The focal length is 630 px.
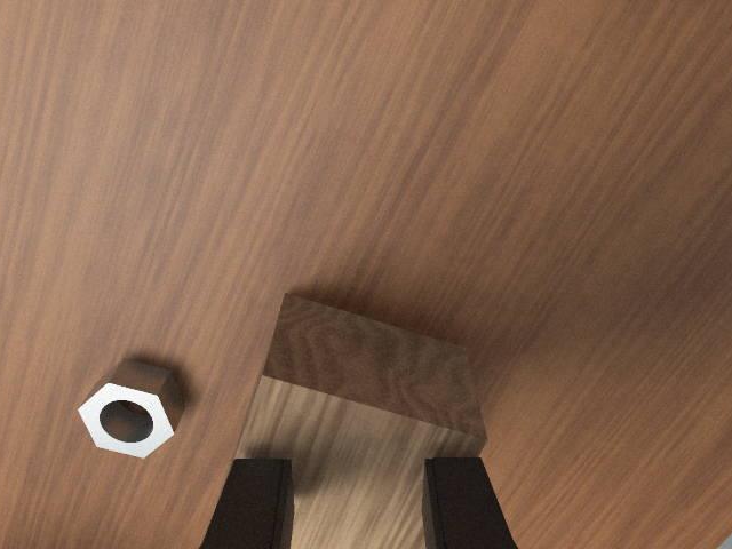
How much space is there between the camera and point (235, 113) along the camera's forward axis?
123mm

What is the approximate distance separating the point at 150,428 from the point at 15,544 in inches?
2.64

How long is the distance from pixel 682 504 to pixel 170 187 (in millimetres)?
152

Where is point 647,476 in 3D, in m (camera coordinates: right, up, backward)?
(0.073, -0.052, -0.163)

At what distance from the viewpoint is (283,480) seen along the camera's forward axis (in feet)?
0.365

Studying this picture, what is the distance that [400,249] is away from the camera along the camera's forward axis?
13.6cm

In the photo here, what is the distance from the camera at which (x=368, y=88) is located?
0.396 feet

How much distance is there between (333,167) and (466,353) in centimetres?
5.2

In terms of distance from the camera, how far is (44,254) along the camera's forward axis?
0.449 feet

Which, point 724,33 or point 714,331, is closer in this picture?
point 724,33

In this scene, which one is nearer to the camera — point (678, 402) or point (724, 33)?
point (724, 33)

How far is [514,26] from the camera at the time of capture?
0.380 ft

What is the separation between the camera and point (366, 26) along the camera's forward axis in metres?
0.116

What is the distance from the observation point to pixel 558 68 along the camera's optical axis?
11.9 centimetres

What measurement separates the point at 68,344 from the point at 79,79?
0.062m

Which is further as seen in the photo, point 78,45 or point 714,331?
point 714,331

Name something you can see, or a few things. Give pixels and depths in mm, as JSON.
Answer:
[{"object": "nut", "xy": [126, 423], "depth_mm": 152}, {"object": "block", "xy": [358, 422], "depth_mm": 116}]

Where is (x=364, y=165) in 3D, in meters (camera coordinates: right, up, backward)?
(0.000, 0.022, -0.127)
